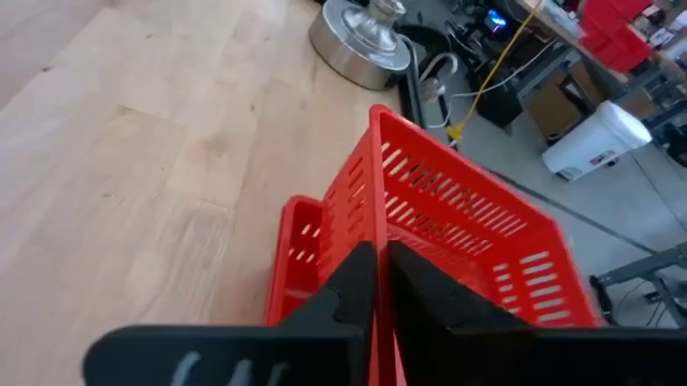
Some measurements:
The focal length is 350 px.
Check the distance from my fingertips to the top red perforated plastic basket near (411, 194). [centimetres] Digits only.
9.0

